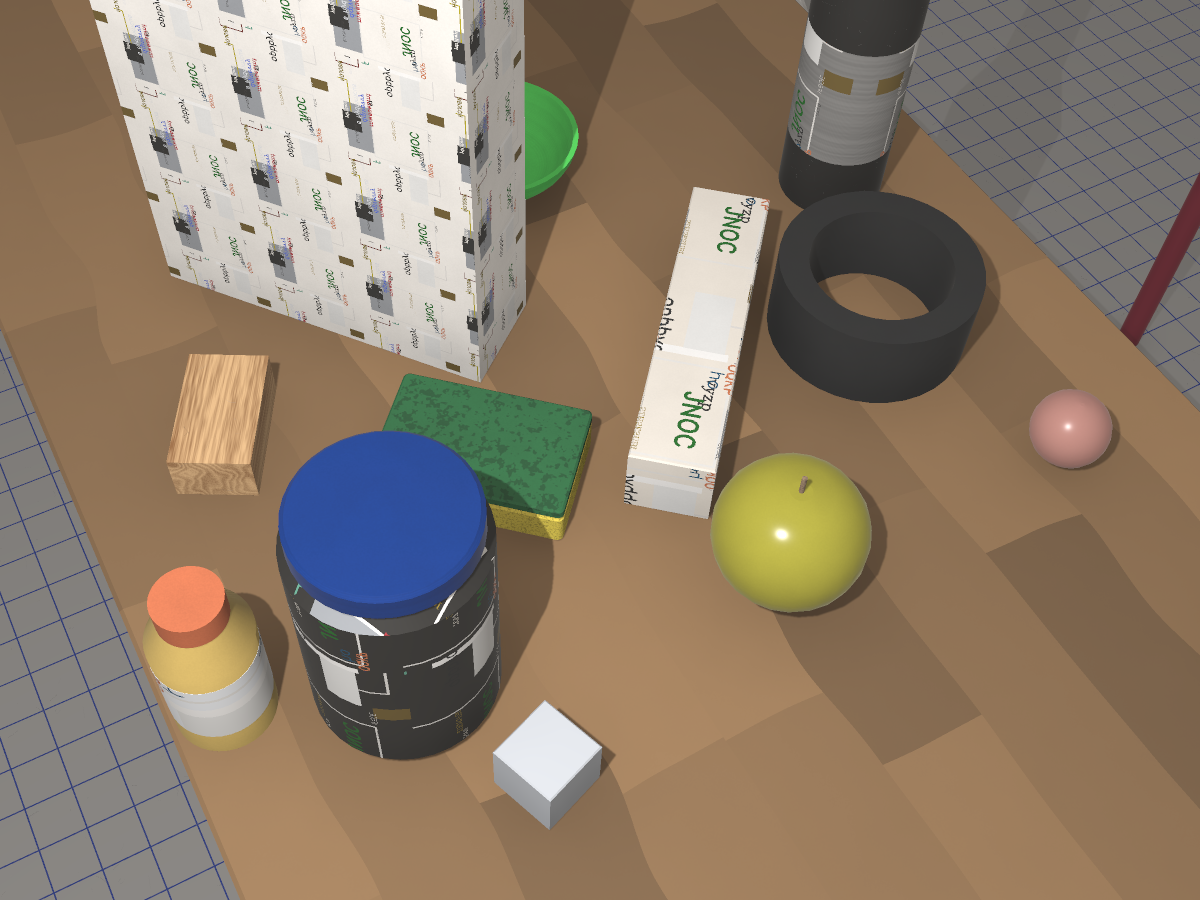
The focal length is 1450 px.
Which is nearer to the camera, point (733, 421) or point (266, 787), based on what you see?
point (266, 787)

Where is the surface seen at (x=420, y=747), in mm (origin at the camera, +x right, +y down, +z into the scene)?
(-77, 127, 621)

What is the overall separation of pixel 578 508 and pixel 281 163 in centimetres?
21.7

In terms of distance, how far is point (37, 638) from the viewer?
1.57 meters

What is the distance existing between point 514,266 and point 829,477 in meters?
0.20

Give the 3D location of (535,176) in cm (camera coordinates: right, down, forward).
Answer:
(-3.7, -15.9, 84.4)

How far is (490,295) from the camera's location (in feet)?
2.38

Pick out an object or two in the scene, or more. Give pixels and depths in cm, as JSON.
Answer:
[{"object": "cube", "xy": [547, 764], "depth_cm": 60.2}, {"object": "jar", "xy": [393, 591], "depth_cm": 52.7}]

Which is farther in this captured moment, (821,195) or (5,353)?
(5,353)

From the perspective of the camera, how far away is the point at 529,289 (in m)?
0.80

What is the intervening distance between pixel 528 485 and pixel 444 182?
147mm

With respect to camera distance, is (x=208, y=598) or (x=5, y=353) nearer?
(x=208, y=598)

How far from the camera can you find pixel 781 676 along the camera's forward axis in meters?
0.67

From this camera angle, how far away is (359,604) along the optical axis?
0.53m

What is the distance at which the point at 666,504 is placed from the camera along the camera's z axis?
711 millimetres

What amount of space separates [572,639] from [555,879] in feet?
0.37

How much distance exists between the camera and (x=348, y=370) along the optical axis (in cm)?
76.0

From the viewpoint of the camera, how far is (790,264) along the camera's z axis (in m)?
0.75
